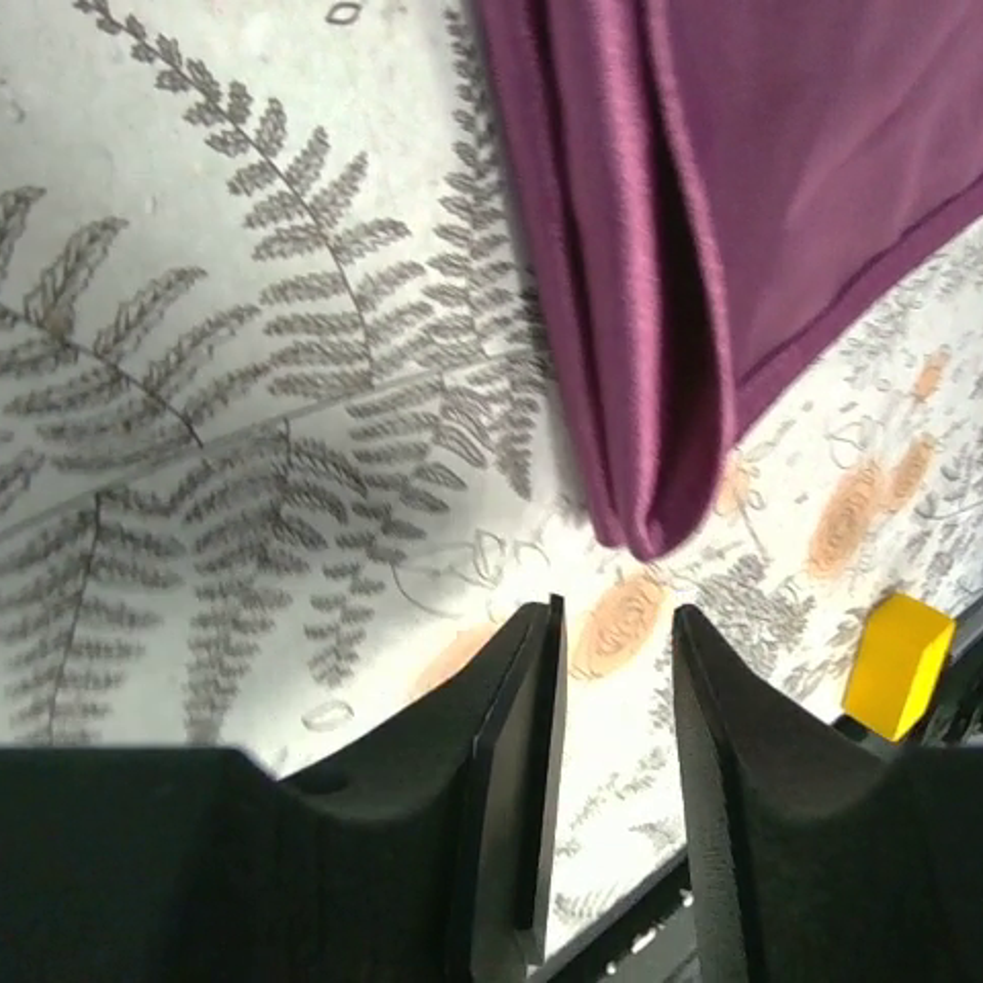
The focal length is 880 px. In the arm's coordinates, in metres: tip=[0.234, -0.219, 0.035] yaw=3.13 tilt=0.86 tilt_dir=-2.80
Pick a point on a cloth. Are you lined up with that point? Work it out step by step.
Cloth: pixel (762, 144)
Going straight down, the gripper lands at: (514, 551)
Offset right in the image: about 0.060 m
Offset up in the image: about 0.063 m
Image right, in the arm's axes = (cos(yaw), sin(yaw)) = (cos(3.13), sin(3.13)) = (-1.000, 0.012)
Image up, in the arm's axes = (-sin(yaw), cos(yaw)) = (-0.012, -1.000)
Move = offset right * image right + offset up * image up = 0.060 * (-1.000, 0.012) + 0.063 * (-0.012, -1.000) = (-0.061, -0.062) m
New position = tip + move = (0.234, -0.219) + (-0.061, -0.062) = (0.173, -0.281) m
Distance to move = sqrt((-0.061)^2 + (-0.062)^2) = 0.087 m
Lined up (within 0.02 m)? 0.087 >= 0.02, so no
